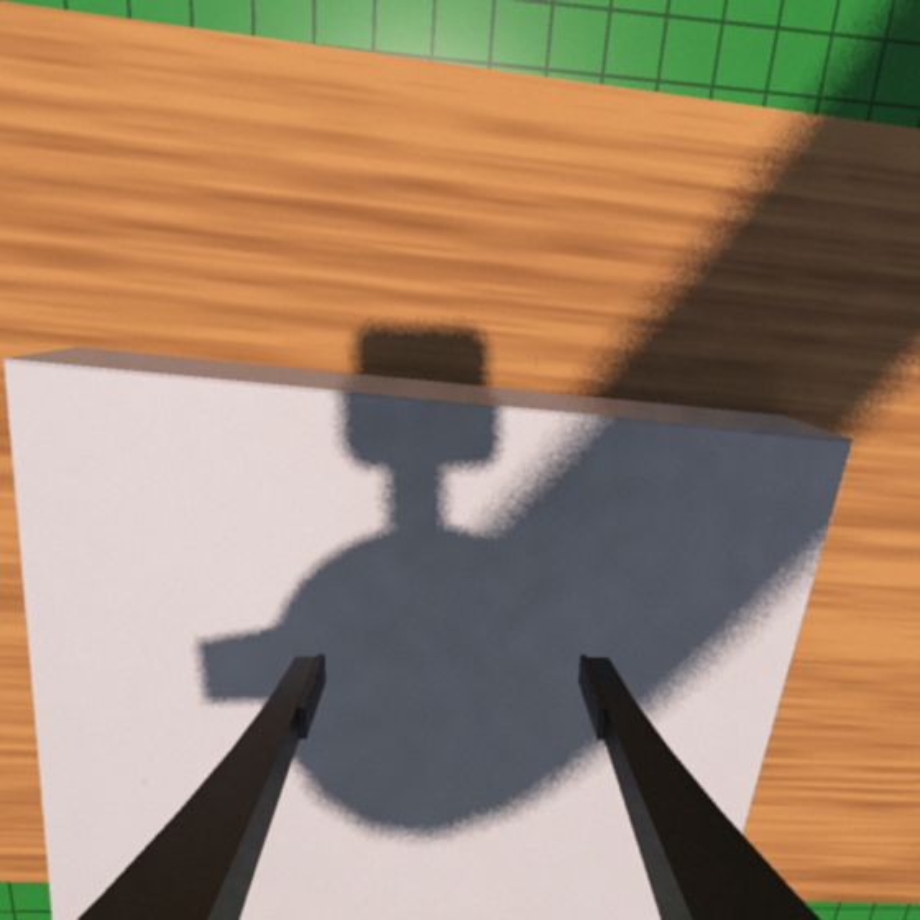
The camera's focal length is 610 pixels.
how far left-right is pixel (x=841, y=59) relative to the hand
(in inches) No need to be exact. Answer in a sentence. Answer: To line the gripper up with pixel (x=841, y=59), it needs to move 4 in right.
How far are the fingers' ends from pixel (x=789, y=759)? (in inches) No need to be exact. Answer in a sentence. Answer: From the end effector fingertips to pixel (x=789, y=759) it is 7 in.
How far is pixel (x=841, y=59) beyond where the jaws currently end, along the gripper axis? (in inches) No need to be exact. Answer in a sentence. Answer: The axial distance from the jaws to pixel (x=841, y=59) is 3 in.
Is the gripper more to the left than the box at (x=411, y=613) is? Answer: No
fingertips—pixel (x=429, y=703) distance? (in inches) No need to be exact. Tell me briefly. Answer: Pixel (x=429, y=703) is located 2 in from the end effector's fingertips.
